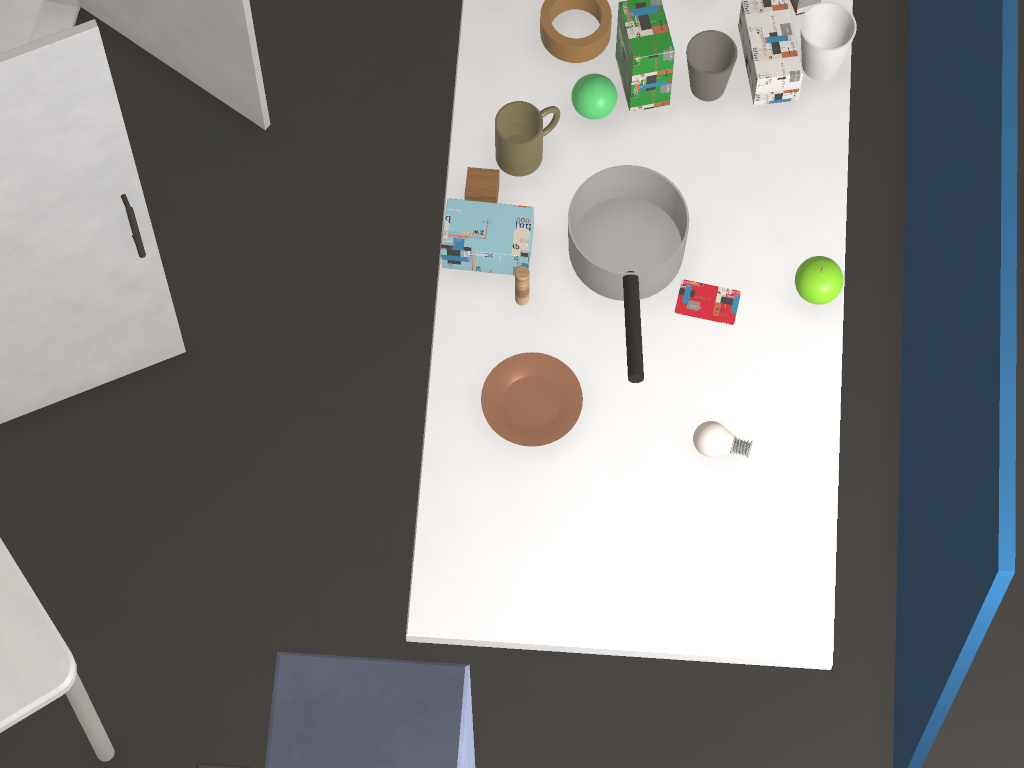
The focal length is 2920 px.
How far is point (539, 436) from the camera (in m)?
4.037
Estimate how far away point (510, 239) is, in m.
4.092
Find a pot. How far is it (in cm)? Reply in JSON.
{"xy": [628, 242], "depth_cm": 415.9}
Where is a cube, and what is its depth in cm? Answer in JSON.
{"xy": [482, 185], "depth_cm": 414.8}
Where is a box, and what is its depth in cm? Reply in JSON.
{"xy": [644, 54], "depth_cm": 409.8}
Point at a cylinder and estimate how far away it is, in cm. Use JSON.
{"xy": [522, 285], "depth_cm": 406.3}
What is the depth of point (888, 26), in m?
5.035
